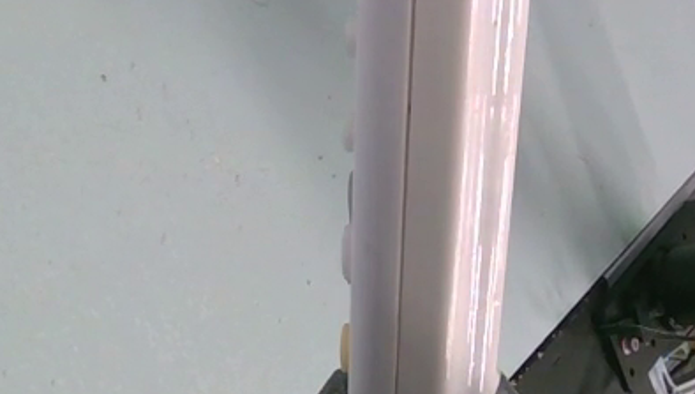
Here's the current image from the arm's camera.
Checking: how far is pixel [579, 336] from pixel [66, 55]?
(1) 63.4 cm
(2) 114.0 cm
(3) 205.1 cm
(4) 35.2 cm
4
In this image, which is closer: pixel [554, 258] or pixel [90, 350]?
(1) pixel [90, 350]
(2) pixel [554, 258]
1
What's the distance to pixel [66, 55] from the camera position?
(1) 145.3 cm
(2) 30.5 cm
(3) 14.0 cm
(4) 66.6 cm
2
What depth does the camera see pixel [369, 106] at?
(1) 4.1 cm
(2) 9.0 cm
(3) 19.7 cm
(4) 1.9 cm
2
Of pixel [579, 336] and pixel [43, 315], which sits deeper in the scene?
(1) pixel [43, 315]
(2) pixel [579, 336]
2
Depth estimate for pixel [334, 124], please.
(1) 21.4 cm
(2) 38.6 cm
2
